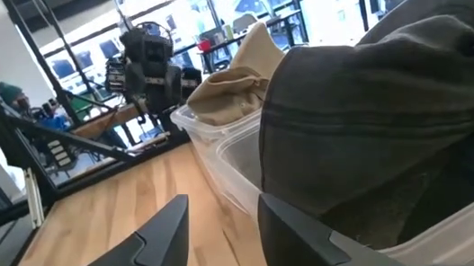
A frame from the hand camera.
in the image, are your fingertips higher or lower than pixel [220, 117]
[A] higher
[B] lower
[B]
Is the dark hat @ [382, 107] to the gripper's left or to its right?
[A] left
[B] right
[B]
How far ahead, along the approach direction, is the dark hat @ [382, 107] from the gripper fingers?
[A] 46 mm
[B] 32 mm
[A]
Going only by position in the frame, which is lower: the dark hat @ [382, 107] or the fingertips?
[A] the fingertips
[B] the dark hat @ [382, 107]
[A]
